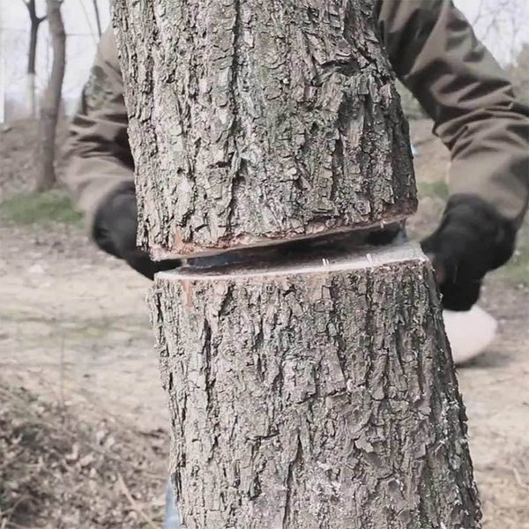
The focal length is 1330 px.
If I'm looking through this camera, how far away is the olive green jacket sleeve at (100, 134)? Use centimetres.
~197.9 cm
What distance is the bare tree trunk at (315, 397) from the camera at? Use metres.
~1.333 m
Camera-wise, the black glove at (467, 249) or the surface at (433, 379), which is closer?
the surface at (433, 379)
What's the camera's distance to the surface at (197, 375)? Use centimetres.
~136.9 cm
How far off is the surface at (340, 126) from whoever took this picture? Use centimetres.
~132.6 cm
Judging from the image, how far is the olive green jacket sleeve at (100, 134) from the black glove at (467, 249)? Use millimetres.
~593 mm
